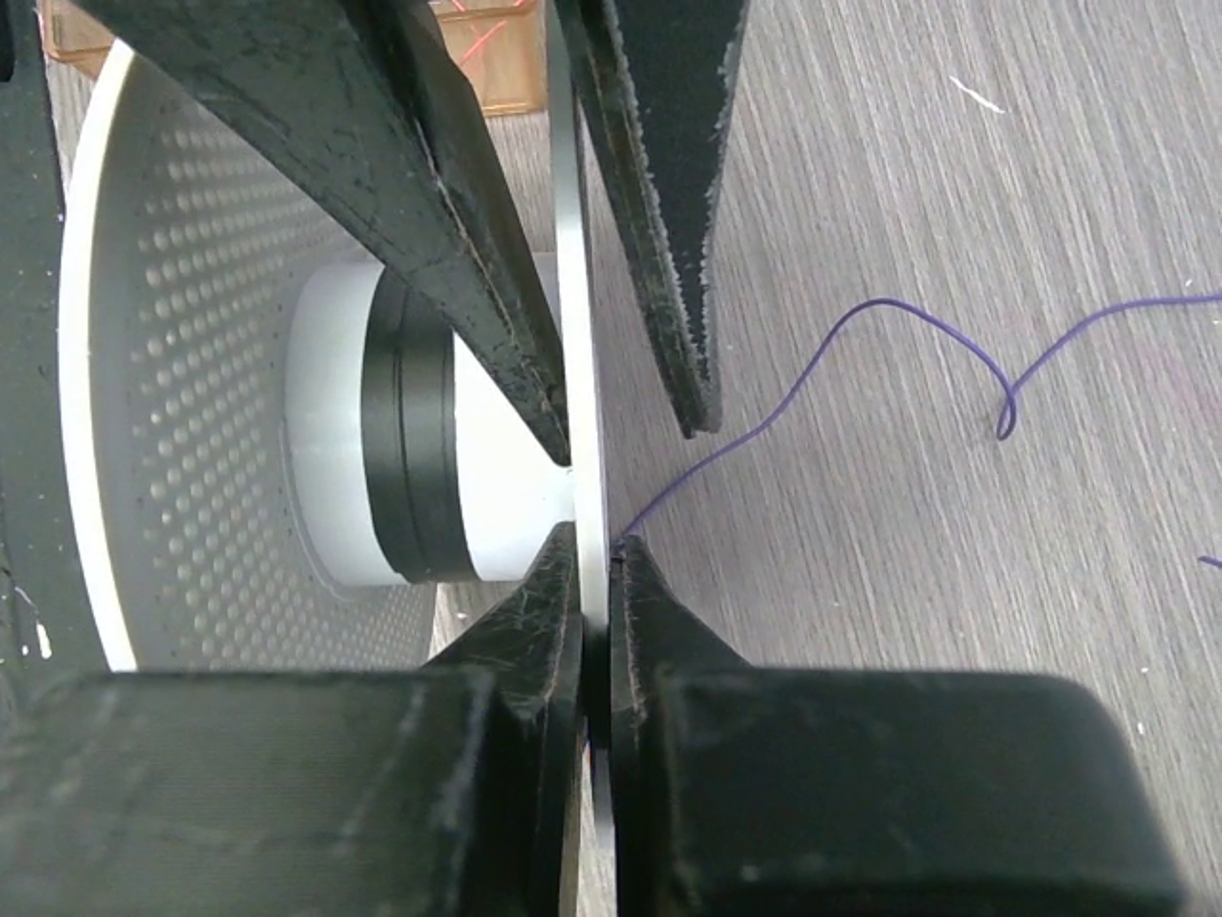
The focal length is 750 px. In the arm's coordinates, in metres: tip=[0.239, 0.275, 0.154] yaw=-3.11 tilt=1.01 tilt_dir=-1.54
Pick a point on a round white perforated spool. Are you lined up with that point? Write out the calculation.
Round white perforated spool: pixel (193, 243)
Where the gripper would land if it went straight down: (599, 548)
Error right in the image ≈ -0.066 m
Error up in the image ≈ 0.049 m
Image right, in the arm's axes = (cos(yaw), sin(yaw)) = (cos(-3.11), sin(-3.11)) = (-1.000, -0.032)
Image up, in the arm's axes = (-sin(yaw), cos(yaw)) = (0.032, -1.000)
Move = error right × image right + error up × image up = -0.066 × (-1.000, -0.032) + 0.049 × (0.032, -1.000) = (0.068, -0.047) m
Goal = tip + move = (0.239, 0.275) + (0.068, -0.047) = (0.307, 0.228) m
Distance to move = √(0.068² + (-0.047)²) = 0.083 m
Lined up (within 0.02 m)? 0.083 ≥ 0.02, so no
